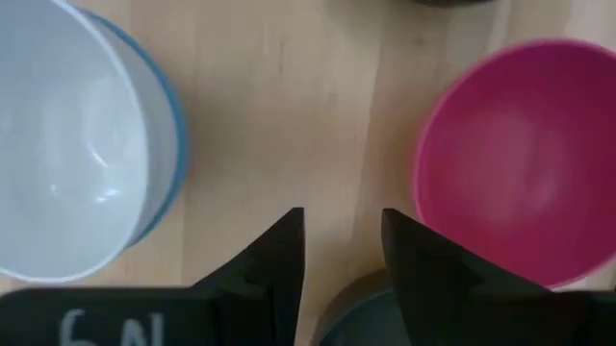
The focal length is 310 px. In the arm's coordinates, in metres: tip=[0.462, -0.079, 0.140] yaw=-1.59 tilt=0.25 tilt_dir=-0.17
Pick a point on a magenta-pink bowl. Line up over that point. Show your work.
Magenta-pink bowl: at (519, 158)
Spot straight below the gripper: (313, 174)
Gap right in the picture ~ 0.156 m
Gap up in the picture ~ 0.015 m
Picture right, in the arm's axes = (cos(yaw), sin(yaw)) = (cos(-1.59), sin(-1.59)) = (-0.019, -1.000)
Picture up, in the arm's axes = (-sin(yaw), cos(yaw)) = (1.000, -0.019)
Move = gap right * picture right + gap up * picture up = 0.156 * (-0.019, -1.000) + 0.015 * (1.000, -0.019) = (0.012, -0.156) m
New position = tip + move = (0.462, -0.079) + (0.012, -0.156) = (0.474, -0.235) m
Distance to move = sqrt(0.012**2 + (-0.156)**2) = 0.156 m
Lined up already (within 0.02 m)? 0.156 >= 0.02, so no
